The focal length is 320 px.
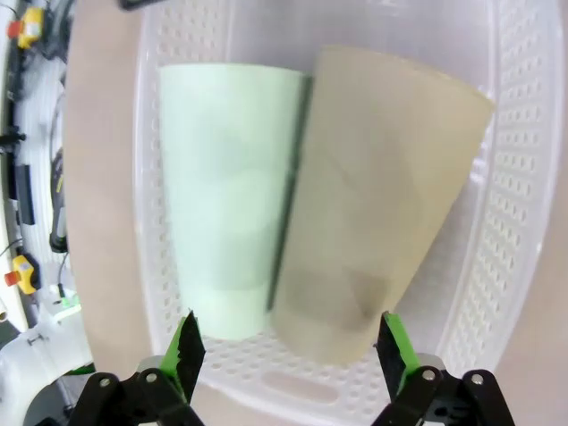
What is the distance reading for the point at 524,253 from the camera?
113 mm

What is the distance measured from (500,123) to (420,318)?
0.141 meters

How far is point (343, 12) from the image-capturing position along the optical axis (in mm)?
183

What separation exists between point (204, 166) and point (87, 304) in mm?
340

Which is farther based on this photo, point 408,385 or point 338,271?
point 338,271

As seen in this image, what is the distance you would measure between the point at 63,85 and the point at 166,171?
550mm

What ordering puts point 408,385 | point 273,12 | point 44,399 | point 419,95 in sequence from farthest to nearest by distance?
point 44,399 > point 273,12 > point 419,95 > point 408,385

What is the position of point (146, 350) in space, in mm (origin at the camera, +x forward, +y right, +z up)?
(329, -160, -158)

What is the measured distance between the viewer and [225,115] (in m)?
0.134

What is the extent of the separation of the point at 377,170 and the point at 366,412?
0.227m

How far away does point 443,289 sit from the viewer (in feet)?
0.649

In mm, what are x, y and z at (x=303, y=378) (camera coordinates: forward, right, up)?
(255, 17, -142)

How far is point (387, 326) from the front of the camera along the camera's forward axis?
0.387ft

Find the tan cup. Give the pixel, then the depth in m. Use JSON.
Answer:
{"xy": [384, 205], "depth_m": 0.125}

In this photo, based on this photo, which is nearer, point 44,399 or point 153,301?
point 153,301

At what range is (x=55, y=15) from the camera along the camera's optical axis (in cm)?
43.0

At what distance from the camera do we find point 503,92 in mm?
154

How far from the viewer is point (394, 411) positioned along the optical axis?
0.071 metres
